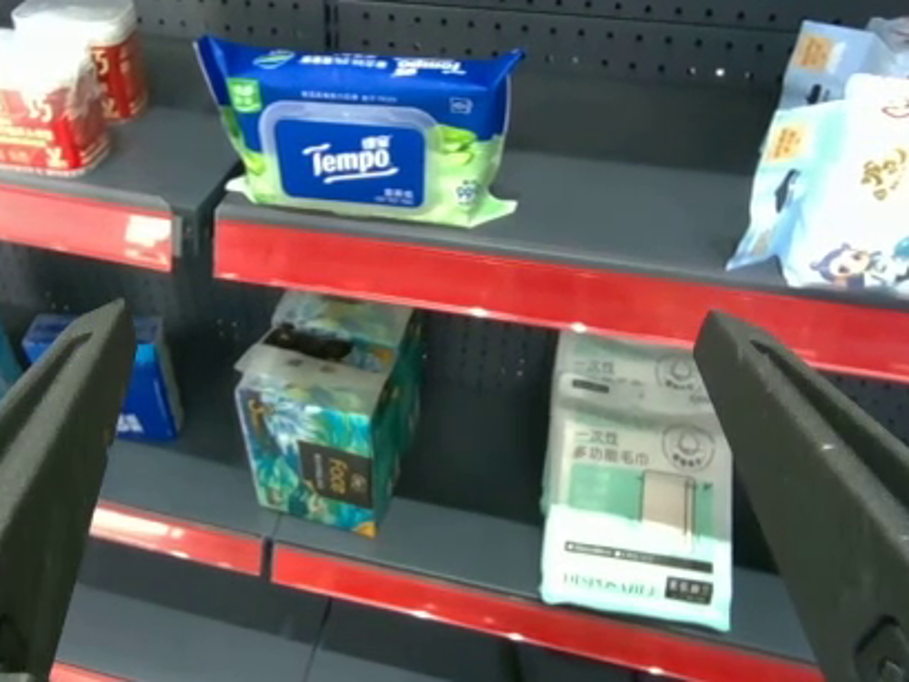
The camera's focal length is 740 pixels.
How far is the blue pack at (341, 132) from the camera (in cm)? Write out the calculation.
Actual size ≈ 17.5 cm
Edges: (226, 127), (503, 139)
Size in pixels = √((503 − 226)² + (139 − 127)²) = 277 px
Distance from the camera = focal length × actual size / size in pixels = 740 × 17.5 / 277 = 46.8 cm
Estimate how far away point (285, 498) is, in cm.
74.7
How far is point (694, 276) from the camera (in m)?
0.443
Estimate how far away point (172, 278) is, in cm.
91.5
